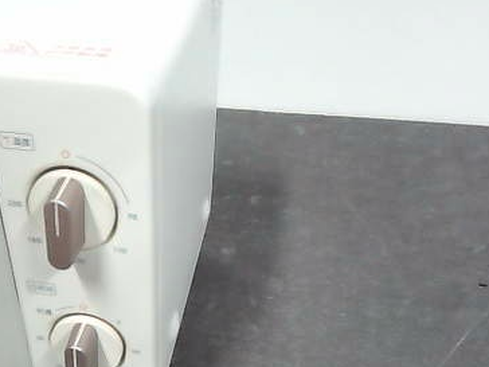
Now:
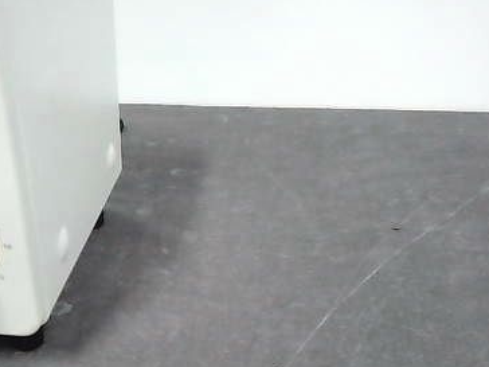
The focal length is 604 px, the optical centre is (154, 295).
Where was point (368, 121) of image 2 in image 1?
[449, 140]
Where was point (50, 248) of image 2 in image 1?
[166, 338]
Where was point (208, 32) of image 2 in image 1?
[289, 40]
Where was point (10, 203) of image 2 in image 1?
[143, 318]
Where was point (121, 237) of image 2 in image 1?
[208, 283]
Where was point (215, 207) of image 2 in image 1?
[298, 248]
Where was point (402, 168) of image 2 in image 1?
[487, 205]
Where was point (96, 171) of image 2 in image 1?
[196, 234]
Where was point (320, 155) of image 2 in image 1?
[401, 183]
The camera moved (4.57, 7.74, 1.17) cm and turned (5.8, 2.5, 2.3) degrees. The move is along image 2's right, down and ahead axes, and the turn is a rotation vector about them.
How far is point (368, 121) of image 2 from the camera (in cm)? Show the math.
In image 1: (449, 140)
Lens distortion: small
Corrected for the turn = (449, 140) rotated by (-5.8, -2.5, -2.3) degrees = (406, 195)
Disparity in y = 195 - 121 = 74 px
Pixels from centre = 195 - 295 = -100 px
Depth = (focal length * move down - pixels from centre * move ahead) / disparity = (604 * 7.74 - (-100) * 1.17) / 74 = (4674.96 - (-117)) / 74 = 4791.96 / 74 = 64.8 cm
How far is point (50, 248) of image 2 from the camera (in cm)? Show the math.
In image 1: (166, 338)
Lens distortion: small
Corrected for the turn = (166, 338) rotated by (-5.8, -2.5, -2.3) degrees = (143, 400)
Disparity in y = 400 - 248 = 152 px
Pixels from centre = 400 - 295 = 105 px
Depth = (focal length * move down - pixels from centre * move ahead) / disparity = (604 * 7.74 - 105 * 1.17) / 152 = (4674.96 - 122.85) / 152 = 4552.11 / 152 = 29.9 cm
